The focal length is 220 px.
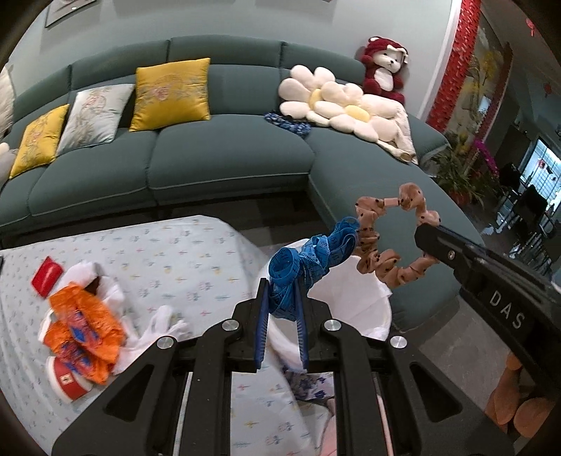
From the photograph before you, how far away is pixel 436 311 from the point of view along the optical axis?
0.508 meters

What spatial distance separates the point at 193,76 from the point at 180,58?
0.256m

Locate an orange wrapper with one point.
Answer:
(84, 323)

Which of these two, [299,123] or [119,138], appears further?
[299,123]

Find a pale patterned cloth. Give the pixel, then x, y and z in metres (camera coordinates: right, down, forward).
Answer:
(158, 253), at (-0.248, 0.051, 0.381)

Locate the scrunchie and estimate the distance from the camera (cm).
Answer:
(389, 242), 59.7 cm

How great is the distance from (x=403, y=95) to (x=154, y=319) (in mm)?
2000

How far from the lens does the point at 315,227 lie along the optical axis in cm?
114.6

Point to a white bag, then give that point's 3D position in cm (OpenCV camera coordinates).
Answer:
(351,298), at (16.1, 16.5, 46.4)

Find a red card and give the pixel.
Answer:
[47, 275]

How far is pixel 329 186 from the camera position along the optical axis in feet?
2.629

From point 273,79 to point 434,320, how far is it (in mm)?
1671

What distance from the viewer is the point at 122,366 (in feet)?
0.676

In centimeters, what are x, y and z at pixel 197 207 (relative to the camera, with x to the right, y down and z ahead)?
(-44.3, -10.5, 108.1)

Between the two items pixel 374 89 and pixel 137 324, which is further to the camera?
pixel 374 89

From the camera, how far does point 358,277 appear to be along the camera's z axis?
43.7cm

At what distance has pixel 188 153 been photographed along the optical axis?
0.742 m

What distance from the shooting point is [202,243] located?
418mm

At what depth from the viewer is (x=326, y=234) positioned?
112.0 cm

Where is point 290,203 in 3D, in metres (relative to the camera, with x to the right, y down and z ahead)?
(0.053, -0.141, 1.238)

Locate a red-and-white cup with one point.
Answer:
(67,381)

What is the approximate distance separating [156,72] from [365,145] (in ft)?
3.887

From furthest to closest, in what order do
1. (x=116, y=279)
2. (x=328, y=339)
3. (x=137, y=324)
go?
(x=116, y=279) > (x=137, y=324) > (x=328, y=339)
